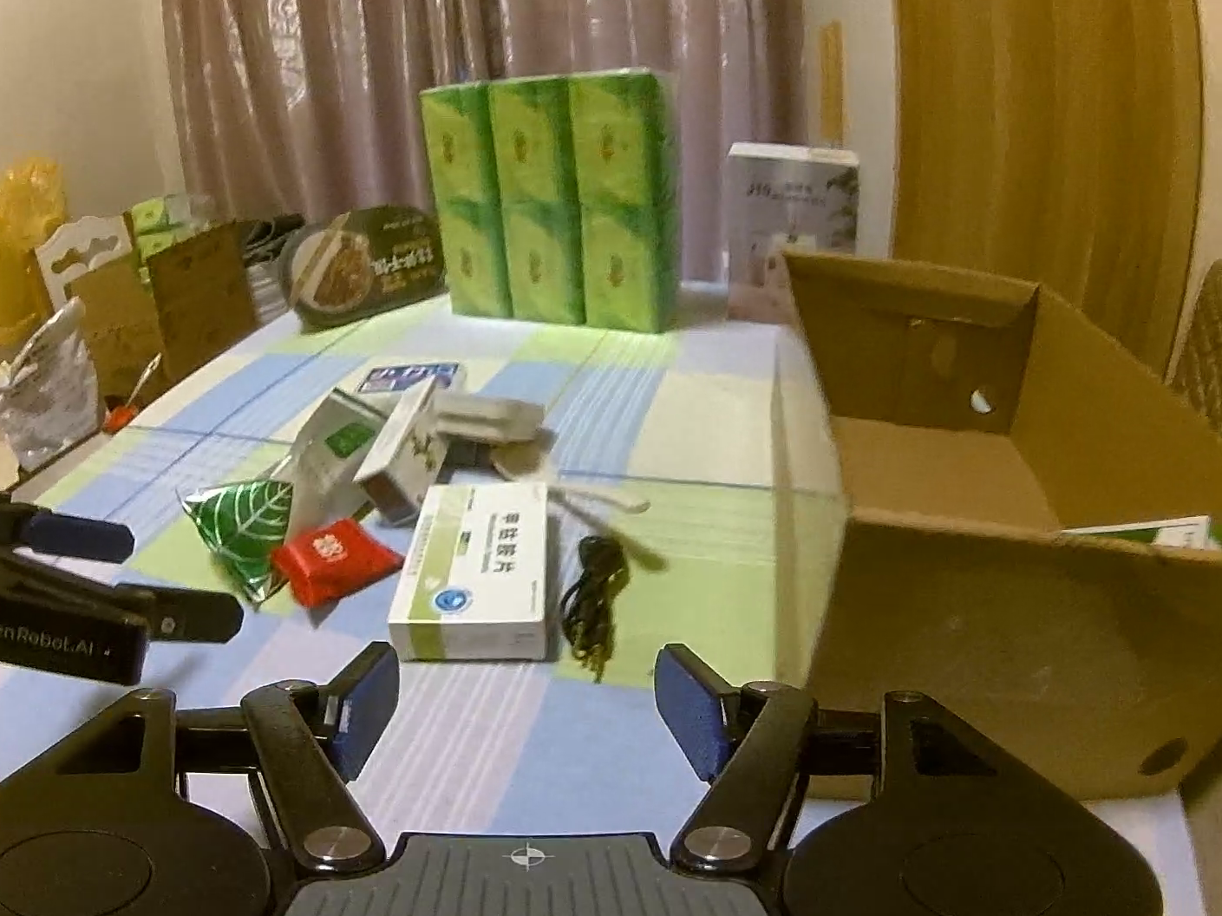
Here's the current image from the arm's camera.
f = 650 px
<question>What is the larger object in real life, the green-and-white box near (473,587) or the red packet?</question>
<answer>green-and-white box</answer>
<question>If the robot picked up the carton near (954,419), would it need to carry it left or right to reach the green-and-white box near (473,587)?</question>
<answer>left</answer>
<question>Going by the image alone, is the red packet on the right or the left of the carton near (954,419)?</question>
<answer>left</answer>
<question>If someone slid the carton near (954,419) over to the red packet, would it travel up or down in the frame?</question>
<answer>down</answer>
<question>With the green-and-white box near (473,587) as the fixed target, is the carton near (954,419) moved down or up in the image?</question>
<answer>down</answer>
